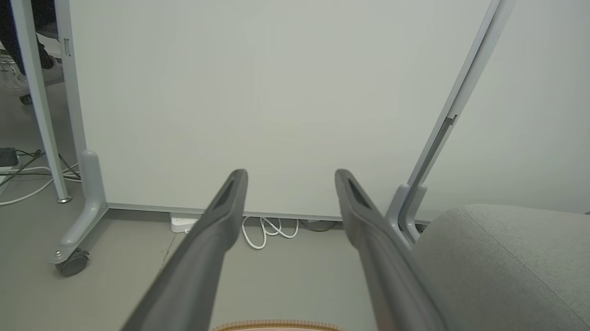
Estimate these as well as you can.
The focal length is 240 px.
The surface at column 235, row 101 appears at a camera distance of 598 millimetres.
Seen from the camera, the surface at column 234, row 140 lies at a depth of 649 millimetres.
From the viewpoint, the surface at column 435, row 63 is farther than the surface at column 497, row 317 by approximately 224 millimetres.
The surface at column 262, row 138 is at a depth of 659 millimetres.
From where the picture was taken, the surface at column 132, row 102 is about 565 millimetres away.
